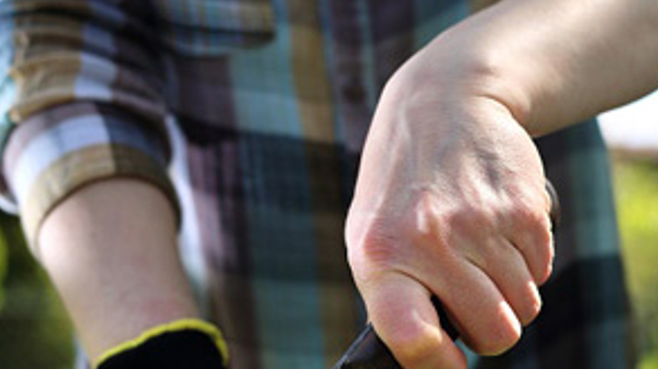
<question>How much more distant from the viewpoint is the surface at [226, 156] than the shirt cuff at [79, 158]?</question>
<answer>18cm.</answer>
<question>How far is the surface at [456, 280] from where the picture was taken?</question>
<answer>87cm.</answer>
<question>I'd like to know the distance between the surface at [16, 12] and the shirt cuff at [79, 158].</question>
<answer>12cm.</answer>
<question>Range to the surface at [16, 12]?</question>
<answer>116cm.</answer>
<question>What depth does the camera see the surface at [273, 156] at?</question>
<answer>127cm.</answer>
